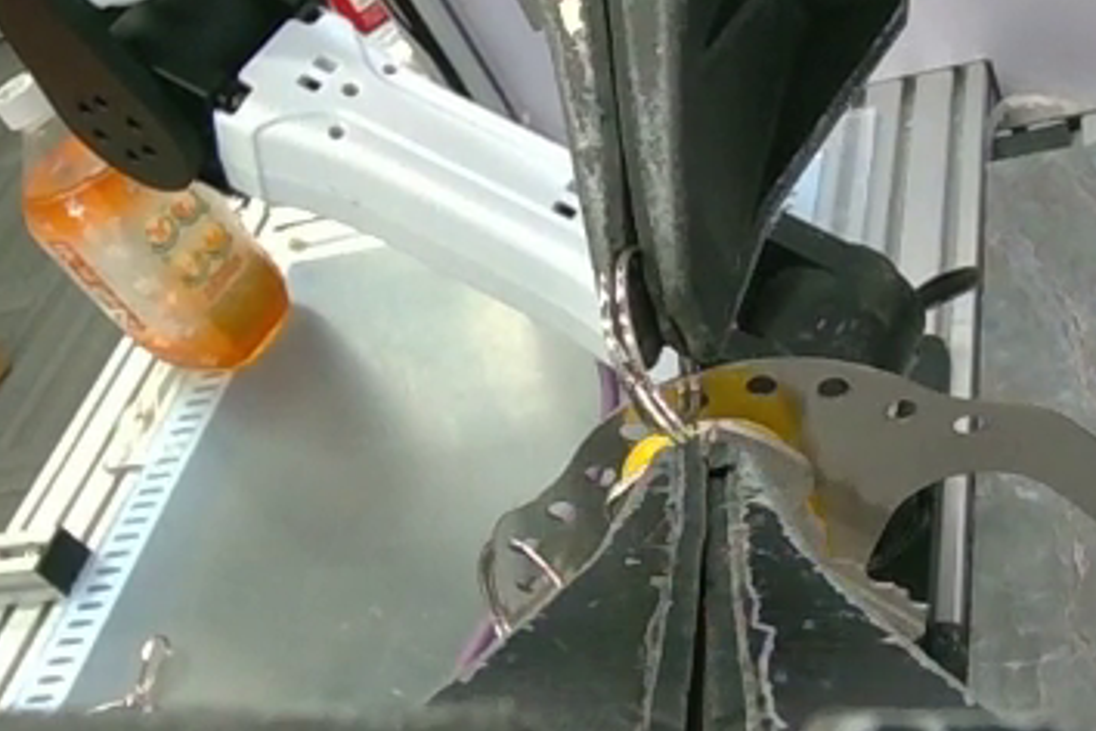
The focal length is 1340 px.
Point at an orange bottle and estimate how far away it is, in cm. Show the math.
Position in the image: (156, 252)
Opposite edges: (0, 89), (262, 352)
Size in the image = sqrt((262 - 0)**2 + (352 - 89)**2) = 371 px
Real size ~ 20.5 cm
Distance from the camera = focal length * real size / size in the image = 1340 * 20.5 / 371 = 74.0 cm
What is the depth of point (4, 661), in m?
0.716
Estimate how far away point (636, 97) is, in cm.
16.4
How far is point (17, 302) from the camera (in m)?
2.748
